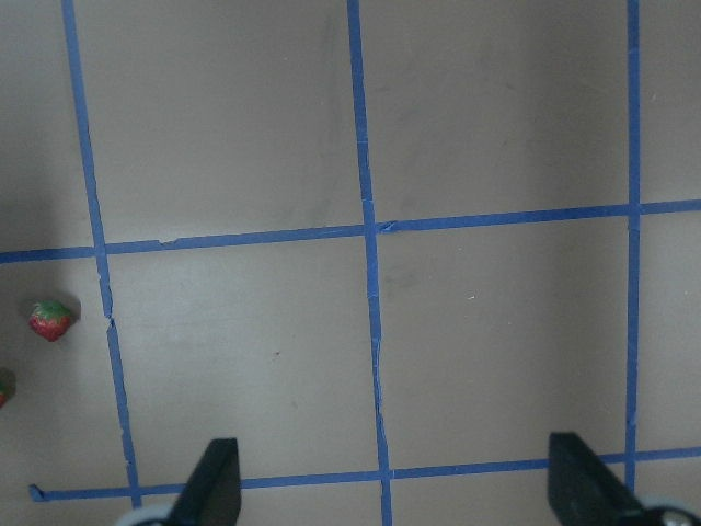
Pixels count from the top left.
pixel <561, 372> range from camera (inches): 18.7
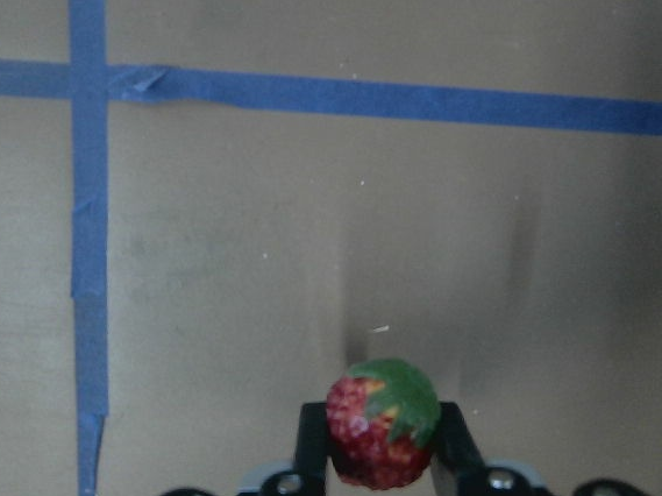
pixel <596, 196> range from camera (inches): 6.6
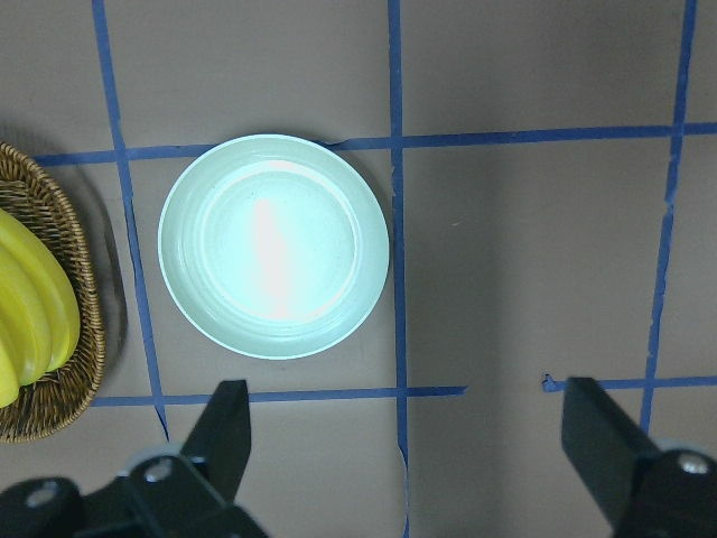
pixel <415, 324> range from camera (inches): 19.4
